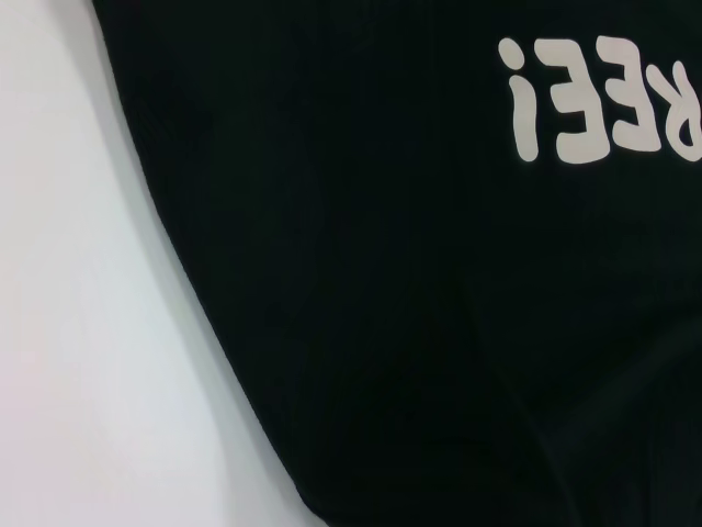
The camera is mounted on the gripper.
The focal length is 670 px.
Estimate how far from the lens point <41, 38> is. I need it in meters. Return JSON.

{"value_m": 0.172}

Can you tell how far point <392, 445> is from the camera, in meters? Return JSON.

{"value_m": 0.198}

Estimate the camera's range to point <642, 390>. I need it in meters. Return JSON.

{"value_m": 0.259}

